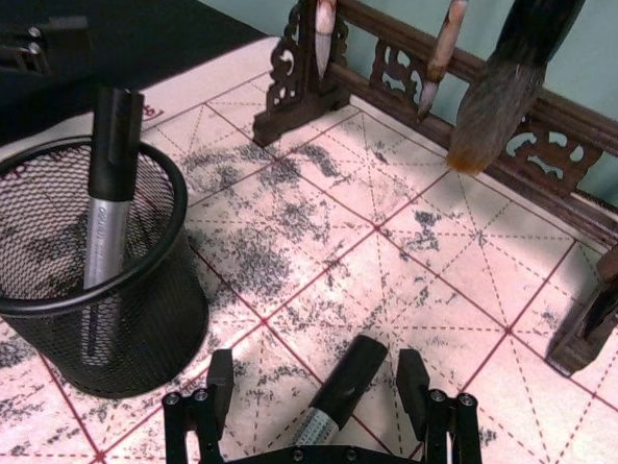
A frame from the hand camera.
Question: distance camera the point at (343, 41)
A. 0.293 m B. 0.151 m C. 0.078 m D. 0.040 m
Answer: A

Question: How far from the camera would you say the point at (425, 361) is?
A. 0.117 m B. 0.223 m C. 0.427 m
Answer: B

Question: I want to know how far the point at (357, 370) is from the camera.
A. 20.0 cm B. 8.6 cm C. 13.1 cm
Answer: A

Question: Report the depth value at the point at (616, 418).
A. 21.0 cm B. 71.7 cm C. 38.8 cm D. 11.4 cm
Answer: A

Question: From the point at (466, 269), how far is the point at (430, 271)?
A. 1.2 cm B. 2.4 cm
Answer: B

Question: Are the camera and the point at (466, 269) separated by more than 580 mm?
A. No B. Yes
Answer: A

